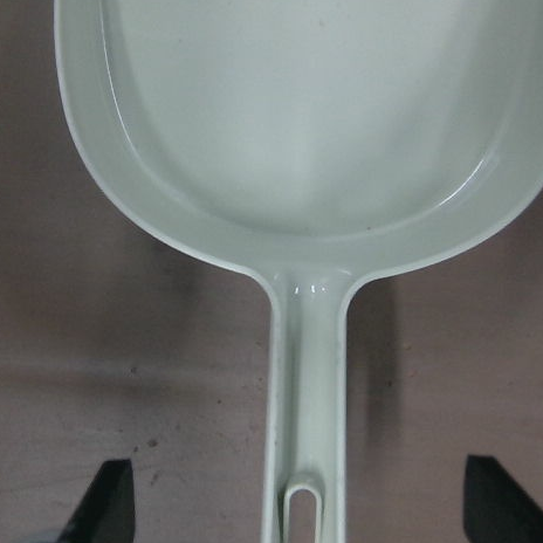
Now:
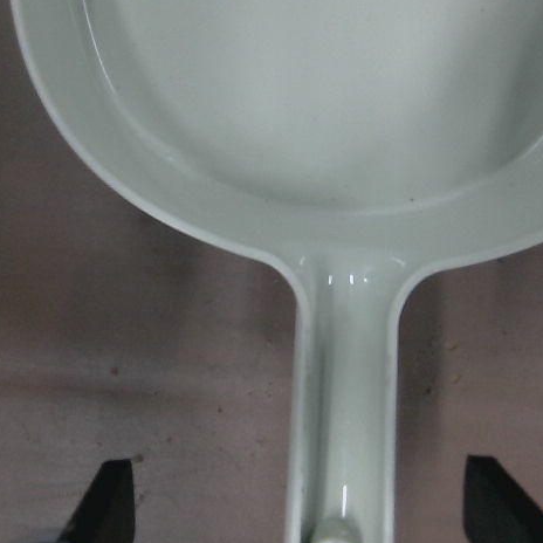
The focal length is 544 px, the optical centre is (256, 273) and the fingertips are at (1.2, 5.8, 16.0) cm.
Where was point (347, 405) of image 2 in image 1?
[311, 384]
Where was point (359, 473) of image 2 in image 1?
[321, 435]
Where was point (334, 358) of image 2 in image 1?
[301, 349]
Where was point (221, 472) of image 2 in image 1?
[221, 454]
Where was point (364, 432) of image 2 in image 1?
[324, 404]
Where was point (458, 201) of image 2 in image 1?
[403, 228]
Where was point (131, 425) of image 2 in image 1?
[147, 415]
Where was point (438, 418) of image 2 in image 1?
[399, 406]
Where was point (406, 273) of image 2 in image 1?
[351, 281]
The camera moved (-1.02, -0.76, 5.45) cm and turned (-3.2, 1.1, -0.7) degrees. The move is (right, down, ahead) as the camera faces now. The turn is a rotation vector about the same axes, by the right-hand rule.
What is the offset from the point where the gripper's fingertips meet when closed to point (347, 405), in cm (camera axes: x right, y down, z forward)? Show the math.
Match in image 1: (311, 384)
Lens distortion: small
Corrected for the turn = (311, 384) rotated by (3.2, -1.1, 0.7) degrees = (299, 353)
Parallax in y = 353 - 405 = -52 px
Pixels from centre = 353 - 273 = 80 px
Depth = (focal length * move down - pixels from centre * move ahead) / parallax = (544 * (-0.76) - 80 * 5.45) / (-52) = (-413.44 - 436) / (-52) = -849.44 / (-52) = 16.3 cm
Right of the camera = (x - centre x) * depth / focal length = (347 - 256) * 16.3 / 544 = 2.7 cm
Down from the camera = (y - centre y) * depth / focal length = (405 - 273) * 16.3 / 544 = 4.0 cm
Offset = (right, down, depth) - fingertips = (2.7, 4.0, 16.3) - (1.2, 5.8, 16.0) = (1.5, -1.8, 0.3) cm
Between the fingers? maybe
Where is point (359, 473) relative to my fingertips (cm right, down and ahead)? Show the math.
Match in image 1: (321, 435)
Lens distortion: small
Corrected for the turn = (321, 435) rotated by (3.2, -1.1, 0.7) degrees = (308, 403)
Parallax in y = 403 - 473 = -70 px
Pixels from centre = 403 - 273 = 130 px
Depth = (focal length * move down - pixels from centre * move ahead) / parallax = (544 * (-0.76) - 130 * 5.45) / (-70) = (-413.44 - 708.5) / (-70) = -1121.94 / (-70) = 16.0 cm
Right of the camera = (x - centre x) * depth / focal length = (359 - 256) * 16.0 / 544 = 3.0 cm
Down from the camera = (y - centre y) * depth / focal length = (473 - 273) * 16.0 / 544 = 5.9 cm
Offset = (right, down, depth) - fingertips = (3.0, 5.9, 16.0) - (1.2, 5.8, 16.0) = (1.8, 0.1, 0.0) cm
Between the fingers? yes
